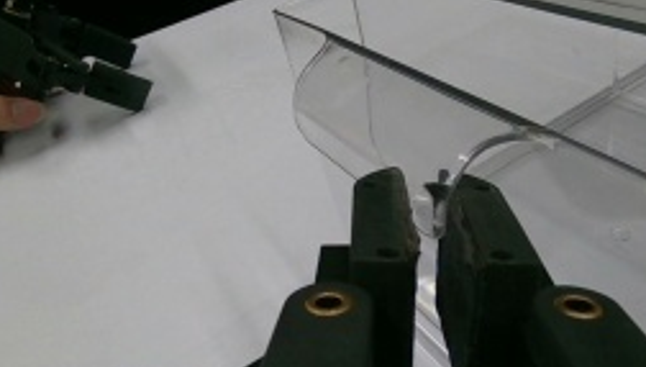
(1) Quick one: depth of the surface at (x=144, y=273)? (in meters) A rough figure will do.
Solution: approximately 0.26 m
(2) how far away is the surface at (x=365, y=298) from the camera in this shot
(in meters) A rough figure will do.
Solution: approximately 0.07 m
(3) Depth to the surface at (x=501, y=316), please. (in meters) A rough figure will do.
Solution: approximately 0.08 m
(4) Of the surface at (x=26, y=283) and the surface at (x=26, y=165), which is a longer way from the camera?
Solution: the surface at (x=26, y=165)
